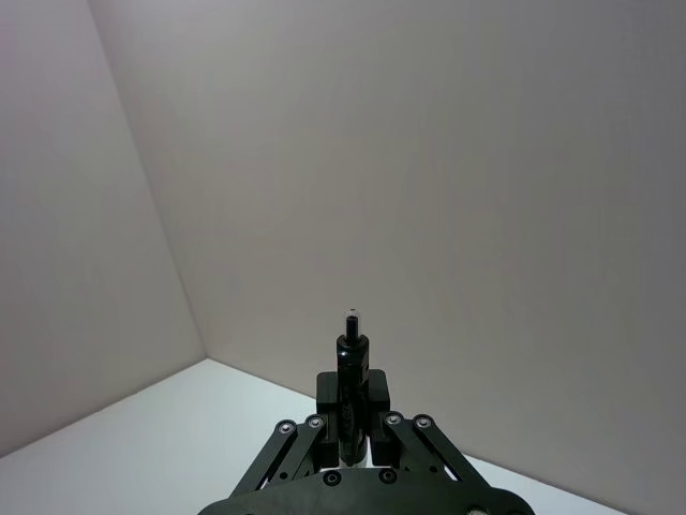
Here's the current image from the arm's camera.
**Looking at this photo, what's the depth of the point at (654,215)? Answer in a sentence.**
From where the picture was taken, the point at (654,215) is about 0.249 meters away.

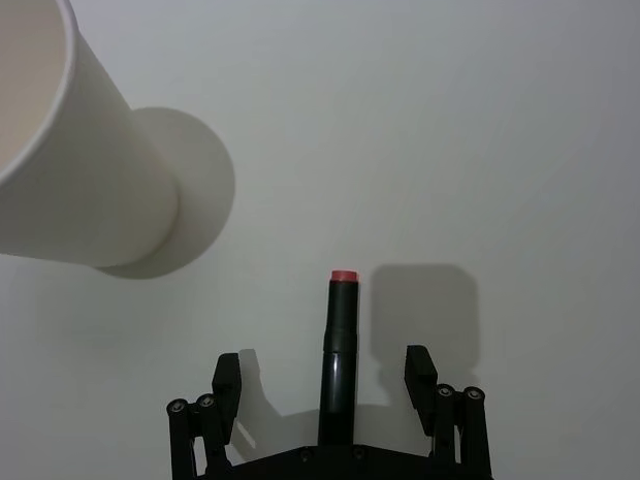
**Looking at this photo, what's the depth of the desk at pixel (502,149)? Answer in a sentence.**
From where the picture was taken, the desk at pixel (502,149) is about 0.215 meters away.

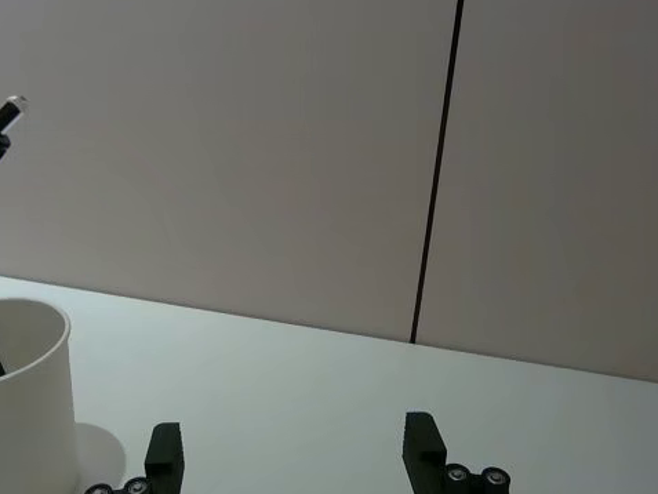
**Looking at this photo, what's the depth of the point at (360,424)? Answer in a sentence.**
From where the picture was taken, the point at (360,424) is about 0.389 meters away.

